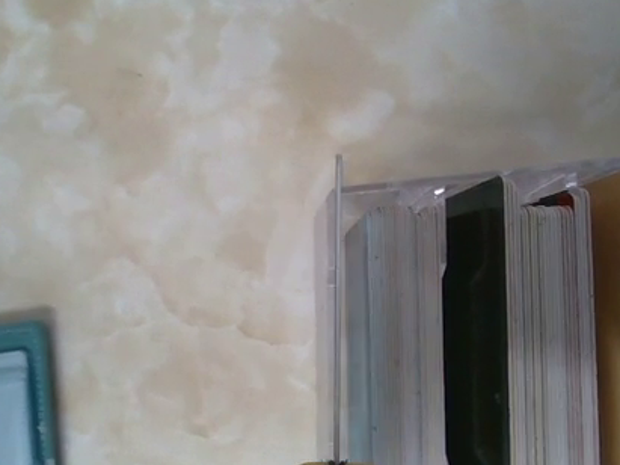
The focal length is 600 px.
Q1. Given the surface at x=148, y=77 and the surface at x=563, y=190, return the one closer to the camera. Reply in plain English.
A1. The surface at x=563, y=190 is in front.

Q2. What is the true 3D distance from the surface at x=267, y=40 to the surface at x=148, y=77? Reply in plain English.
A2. Around 0.054 metres, point to point.

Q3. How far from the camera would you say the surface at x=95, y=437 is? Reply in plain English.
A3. Depth: 0.244 metres.

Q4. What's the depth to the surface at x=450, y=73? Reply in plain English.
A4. Approximately 0.214 metres.

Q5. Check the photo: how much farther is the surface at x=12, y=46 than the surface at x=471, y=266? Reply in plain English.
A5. 0.135 metres, approximately.

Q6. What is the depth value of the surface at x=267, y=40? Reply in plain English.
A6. I'd estimate 0.239 metres.

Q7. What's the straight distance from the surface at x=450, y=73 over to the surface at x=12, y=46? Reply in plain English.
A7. Around 0.199 metres, point to point.

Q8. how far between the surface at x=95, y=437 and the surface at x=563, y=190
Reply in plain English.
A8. Straight line: 0.206 metres.

